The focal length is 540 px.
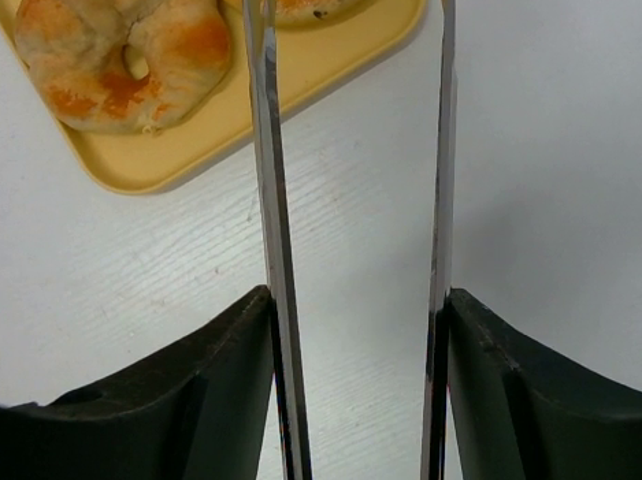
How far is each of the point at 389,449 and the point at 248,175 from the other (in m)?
0.176

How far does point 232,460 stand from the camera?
10.3 centimetres

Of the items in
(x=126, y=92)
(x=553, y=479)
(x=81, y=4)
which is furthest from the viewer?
(x=126, y=92)

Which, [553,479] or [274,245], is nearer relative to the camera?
[553,479]

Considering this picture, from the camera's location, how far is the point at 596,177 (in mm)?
293

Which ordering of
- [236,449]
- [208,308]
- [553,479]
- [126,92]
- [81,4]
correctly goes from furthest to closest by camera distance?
[208,308] → [126,92] → [81,4] → [236,449] → [553,479]

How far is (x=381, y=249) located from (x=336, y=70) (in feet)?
0.342

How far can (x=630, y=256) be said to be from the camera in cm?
29.3

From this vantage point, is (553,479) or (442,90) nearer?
(553,479)

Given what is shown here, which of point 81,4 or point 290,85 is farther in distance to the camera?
point 290,85

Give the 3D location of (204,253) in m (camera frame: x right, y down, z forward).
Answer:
(-0.066, 0.008, 0.315)

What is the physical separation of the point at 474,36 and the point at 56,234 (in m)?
0.266

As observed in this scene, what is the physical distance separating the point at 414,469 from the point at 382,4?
26.5 centimetres

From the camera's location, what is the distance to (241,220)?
0.313 m

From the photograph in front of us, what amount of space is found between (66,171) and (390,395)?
228 mm

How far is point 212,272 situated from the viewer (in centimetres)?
31.5

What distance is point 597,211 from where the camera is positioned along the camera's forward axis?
293mm

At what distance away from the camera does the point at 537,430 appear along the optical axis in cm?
6.7

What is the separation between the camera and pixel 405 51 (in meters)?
0.300

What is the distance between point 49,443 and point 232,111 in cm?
27.7

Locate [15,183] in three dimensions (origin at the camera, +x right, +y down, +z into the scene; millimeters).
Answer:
(-178, -33, 324)

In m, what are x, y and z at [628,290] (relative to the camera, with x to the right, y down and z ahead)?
(0.174, 0.029, 0.294)

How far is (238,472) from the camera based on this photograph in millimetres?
109
